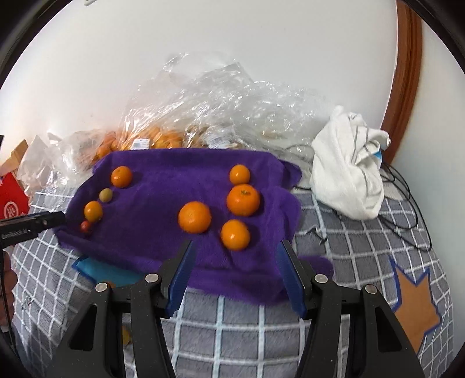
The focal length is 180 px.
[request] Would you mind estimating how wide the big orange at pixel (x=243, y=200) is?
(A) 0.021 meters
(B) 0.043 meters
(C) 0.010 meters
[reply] (B)
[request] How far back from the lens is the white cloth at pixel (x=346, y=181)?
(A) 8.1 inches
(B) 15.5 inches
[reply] (A)
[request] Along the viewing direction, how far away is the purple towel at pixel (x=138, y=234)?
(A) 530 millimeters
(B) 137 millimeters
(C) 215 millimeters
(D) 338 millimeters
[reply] (C)
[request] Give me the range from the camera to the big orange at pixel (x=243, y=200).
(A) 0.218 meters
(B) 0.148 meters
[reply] (A)
